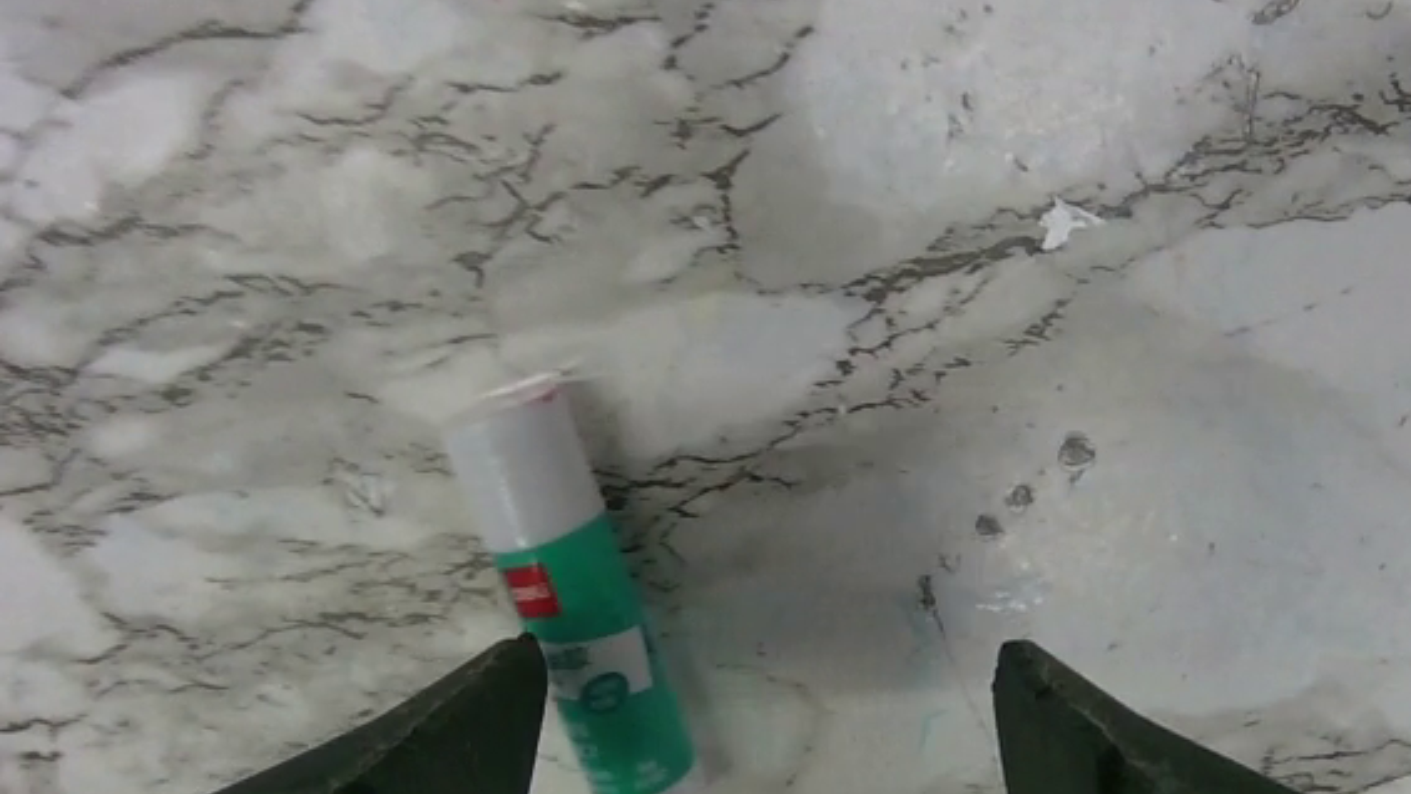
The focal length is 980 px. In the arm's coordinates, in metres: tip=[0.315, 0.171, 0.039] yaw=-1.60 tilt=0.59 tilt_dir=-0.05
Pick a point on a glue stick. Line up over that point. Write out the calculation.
Glue stick: at (516, 456)
Going straight down, the gripper lands at: (769, 609)
Offset right in the image ≈ -0.039 m
Offset up in the image ≈ 0.031 m
Image right, in the arm's axes = (cos(yaw), sin(yaw)) = (cos(-1.60), sin(-1.60)) = (-0.029, -1.000)
Image up, in the arm's axes = (-sin(yaw), cos(yaw)) = (1.000, -0.029)
Move = offset right * image right + offset up * image up = -0.039 * (-0.029, -1.000) + 0.031 * (1.000, -0.029) = (0.032, 0.038) m
Target = tip + move = (0.315, 0.171) + (0.032, 0.038) = (0.347, 0.209) m
Distance to move = sqrt(0.032^2 + 0.038^2) = 0.050 m
Lined up before moving (within 0.02 m)? 0.050 >= 0.02, so no
